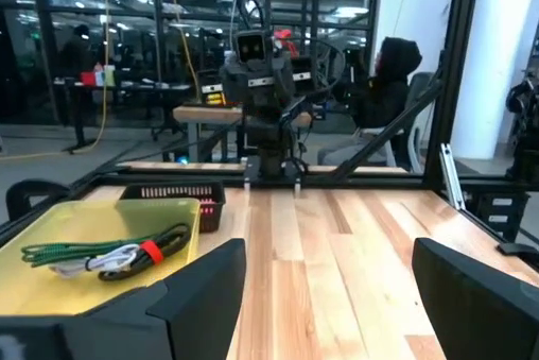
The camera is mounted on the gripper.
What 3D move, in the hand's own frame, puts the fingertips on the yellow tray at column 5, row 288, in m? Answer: 0.304 m to the left, 0.147 m down, 0.188 m forward
